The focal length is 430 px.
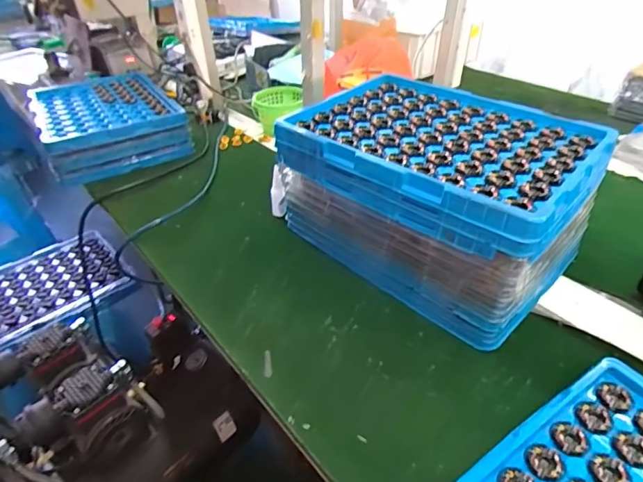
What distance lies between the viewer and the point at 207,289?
2.102ft

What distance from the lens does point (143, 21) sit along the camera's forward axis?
49.08 inches

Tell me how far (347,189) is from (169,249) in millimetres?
326

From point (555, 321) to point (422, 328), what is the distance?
0.17 meters

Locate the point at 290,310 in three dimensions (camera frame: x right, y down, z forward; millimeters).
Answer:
(-41, 94, 582)

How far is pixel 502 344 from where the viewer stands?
1.732 ft

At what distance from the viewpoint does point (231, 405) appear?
1.01 m

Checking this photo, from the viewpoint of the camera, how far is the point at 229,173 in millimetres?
896

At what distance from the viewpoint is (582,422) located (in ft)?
1.42

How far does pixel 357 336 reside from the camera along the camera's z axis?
54.5 cm

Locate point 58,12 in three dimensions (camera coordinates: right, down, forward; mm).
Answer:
(-735, -641, 1204)

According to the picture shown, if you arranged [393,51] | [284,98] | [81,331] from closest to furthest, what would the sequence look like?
[81,331] → [393,51] → [284,98]

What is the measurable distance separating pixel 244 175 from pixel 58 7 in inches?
31.60

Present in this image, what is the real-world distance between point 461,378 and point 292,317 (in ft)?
0.72

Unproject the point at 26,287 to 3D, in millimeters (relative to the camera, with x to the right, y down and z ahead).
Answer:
(-693, 110, 1013)

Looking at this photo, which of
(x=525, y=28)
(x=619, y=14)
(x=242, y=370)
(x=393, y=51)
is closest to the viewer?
(x=242, y=370)

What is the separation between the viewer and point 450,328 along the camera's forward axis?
541 millimetres

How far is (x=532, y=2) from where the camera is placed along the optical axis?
213.9cm

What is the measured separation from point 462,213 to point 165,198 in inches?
22.44

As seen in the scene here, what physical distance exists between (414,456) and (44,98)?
3.648 feet

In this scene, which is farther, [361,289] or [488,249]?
[361,289]

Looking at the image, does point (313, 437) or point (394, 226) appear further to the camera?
point (394, 226)

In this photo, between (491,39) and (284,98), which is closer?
(284,98)
